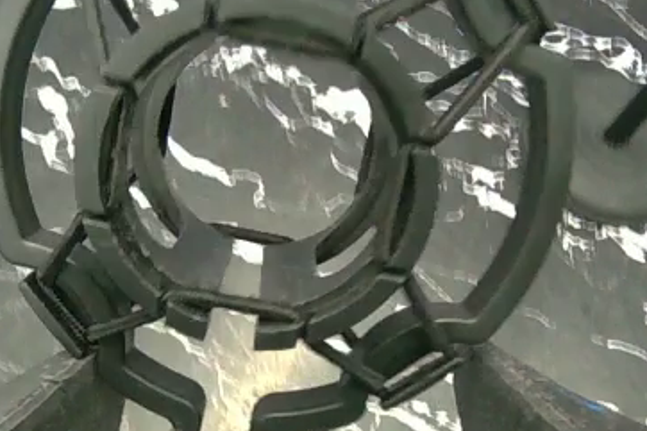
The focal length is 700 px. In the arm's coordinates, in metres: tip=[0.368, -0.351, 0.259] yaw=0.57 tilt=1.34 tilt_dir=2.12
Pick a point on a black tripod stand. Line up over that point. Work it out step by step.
Black tripod stand: pixel (635, 154)
Spot straight below the gripper: (289, 348)
Offset right in the picture ≈ 0.243 m
Offset up in the picture ≈ 0.216 m
Picture right, in the arm's axes = (cos(yaw), sin(yaw)) = (cos(0.57), sin(0.57)) = (0.842, 0.540)
Picture up, in the arm's axes = (-sin(yaw), cos(yaw)) = (-0.540, 0.842)
Move = offset right × picture right + offset up × picture up = 0.243 × (0.842, 0.540) + 0.216 × (-0.540, 0.842) = (0.088, 0.313) m
Target = tip + move = (0.368, -0.351) + (0.088, 0.313) = (0.456, -0.038) m
Distance to move = √(0.088² + 0.313²) = 0.325 m
Lined up already (within 0.02 m)? 0.325 ≥ 0.02, so no
